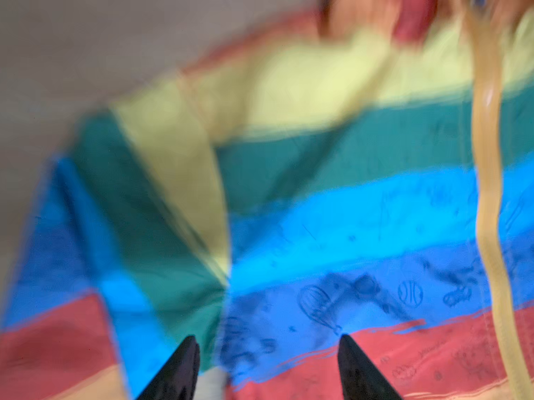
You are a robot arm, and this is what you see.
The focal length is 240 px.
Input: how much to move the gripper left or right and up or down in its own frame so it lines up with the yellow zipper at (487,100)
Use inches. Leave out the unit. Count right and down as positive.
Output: [7.0, -3.1]
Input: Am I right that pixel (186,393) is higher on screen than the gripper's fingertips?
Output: no
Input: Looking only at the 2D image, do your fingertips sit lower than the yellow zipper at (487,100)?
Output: yes
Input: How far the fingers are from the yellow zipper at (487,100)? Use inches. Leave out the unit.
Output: 9.4
